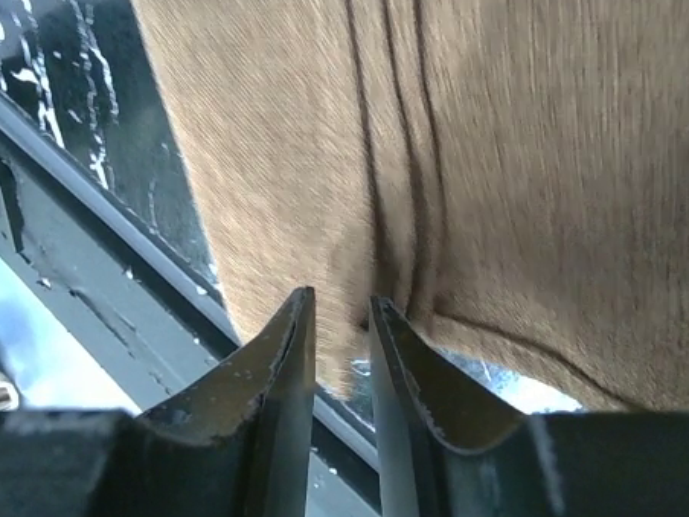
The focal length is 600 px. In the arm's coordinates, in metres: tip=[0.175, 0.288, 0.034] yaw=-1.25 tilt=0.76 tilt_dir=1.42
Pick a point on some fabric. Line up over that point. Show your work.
Fabric: at (502, 93)
Spot straight below the gripper: (354, 294)
Gap right in the picture ≈ 0.031 m
Gap up in the picture ≈ 0.058 m
Picture right, in the arm's axes = (cos(yaw), sin(yaw)) = (cos(-1.25), sin(-1.25)) = (0.315, -0.949)
Picture up, in the arm's axes = (-sin(yaw), cos(yaw)) = (0.949, 0.315)
Move = gap right * picture right + gap up * picture up = 0.031 * (0.315, -0.949) + 0.058 * (0.949, 0.315) = (0.065, -0.011) m
Goal = tip + move = (0.175, 0.288) + (0.065, -0.011) = (0.240, 0.277) m
Length of the move = sqrt(0.065^2 + (-0.011)^2) = 0.066 m
Already lined up (within 0.02 m)? 0.066 >= 0.02, so no
